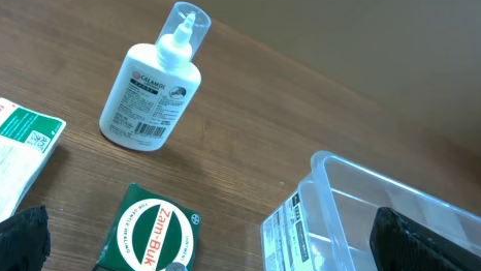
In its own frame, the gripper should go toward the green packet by 43 mm left and 112 mm down.
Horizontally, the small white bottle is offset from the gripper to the left.
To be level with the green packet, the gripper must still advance 86 mm.
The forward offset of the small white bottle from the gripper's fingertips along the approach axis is 170 mm.
